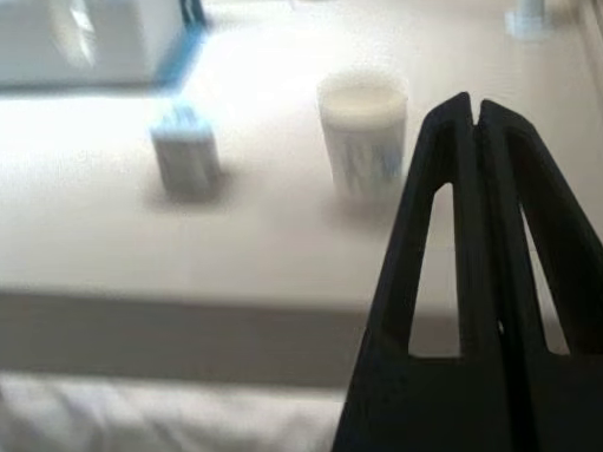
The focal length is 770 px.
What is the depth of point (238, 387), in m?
0.567
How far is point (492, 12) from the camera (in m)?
0.948
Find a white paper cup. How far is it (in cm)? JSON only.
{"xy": [364, 96], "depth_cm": 57.7}
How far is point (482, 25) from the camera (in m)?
0.913
